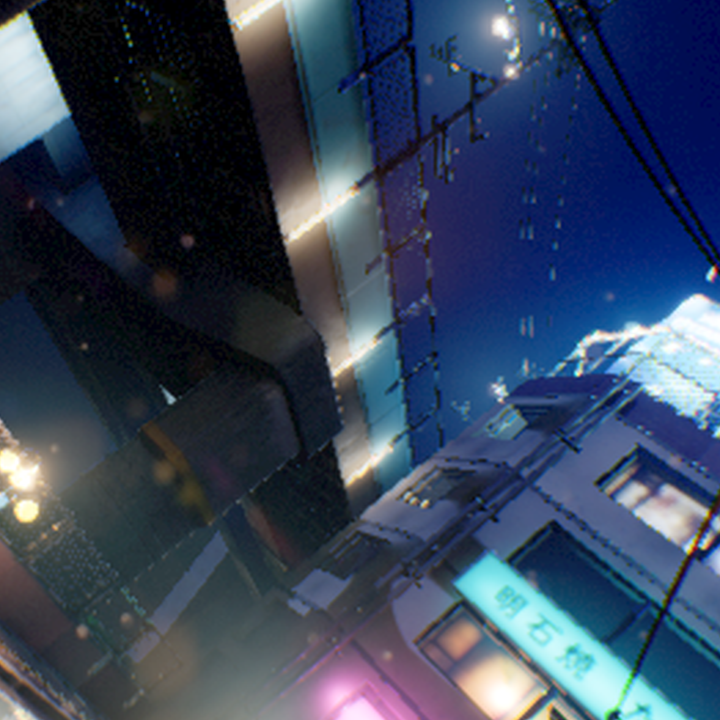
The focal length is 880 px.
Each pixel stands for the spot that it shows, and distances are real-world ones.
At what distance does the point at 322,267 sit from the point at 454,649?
31.3 feet

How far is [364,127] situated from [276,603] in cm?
1297

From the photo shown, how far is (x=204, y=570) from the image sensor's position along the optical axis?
52.8m

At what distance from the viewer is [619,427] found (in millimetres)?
24216

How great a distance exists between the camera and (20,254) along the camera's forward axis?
2723 centimetres

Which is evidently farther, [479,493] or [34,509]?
[479,493]

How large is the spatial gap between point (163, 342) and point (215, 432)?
13.3 feet

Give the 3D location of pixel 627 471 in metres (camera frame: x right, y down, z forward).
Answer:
(6.41, 2.88, 24.12)

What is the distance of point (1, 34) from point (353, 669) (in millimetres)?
17679

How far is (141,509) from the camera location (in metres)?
19.5

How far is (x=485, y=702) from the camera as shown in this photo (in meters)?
20.8

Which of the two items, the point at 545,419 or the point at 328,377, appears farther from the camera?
the point at 545,419

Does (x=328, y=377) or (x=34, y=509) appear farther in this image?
(x=328, y=377)

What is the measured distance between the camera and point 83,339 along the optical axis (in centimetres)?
4338

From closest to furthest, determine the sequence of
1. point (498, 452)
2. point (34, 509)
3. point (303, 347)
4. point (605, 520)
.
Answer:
point (34, 509)
point (303, 347)
point (605, 520)
point (498, 452)

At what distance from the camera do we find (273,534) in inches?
1305

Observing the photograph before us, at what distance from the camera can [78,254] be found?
24711 millimetres

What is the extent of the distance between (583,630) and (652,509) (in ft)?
13.2

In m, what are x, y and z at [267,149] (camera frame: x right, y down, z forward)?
(-1.89, -4.04, 17.20)

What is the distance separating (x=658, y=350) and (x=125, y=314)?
15.2 meters

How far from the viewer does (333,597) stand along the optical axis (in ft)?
72.7

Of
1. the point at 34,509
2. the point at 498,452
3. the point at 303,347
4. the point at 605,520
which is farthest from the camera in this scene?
the point at 498,452

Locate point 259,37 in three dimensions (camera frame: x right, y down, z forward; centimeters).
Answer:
(-186, -563, 1559)
